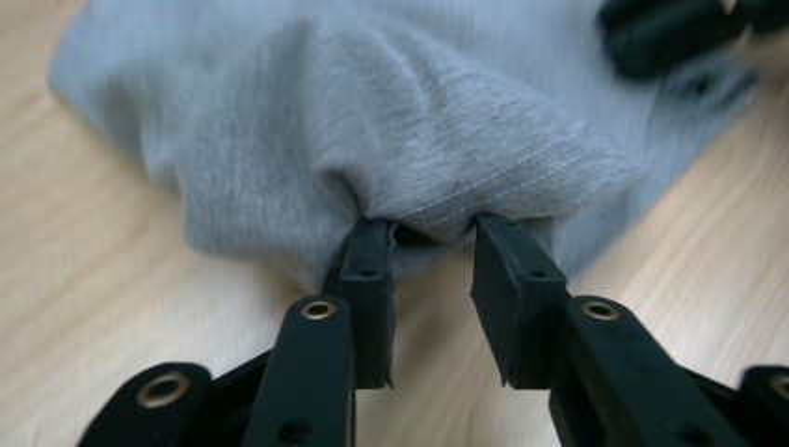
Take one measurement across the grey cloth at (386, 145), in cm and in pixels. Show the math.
Real span ≈ 22.9 cm
Opposite edges: (118, 145), (704, 145)
Span in the image = 704 − 118 = 586 px
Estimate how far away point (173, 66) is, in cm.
13.1
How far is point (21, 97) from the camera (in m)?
0.176
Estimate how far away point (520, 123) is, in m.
0.100
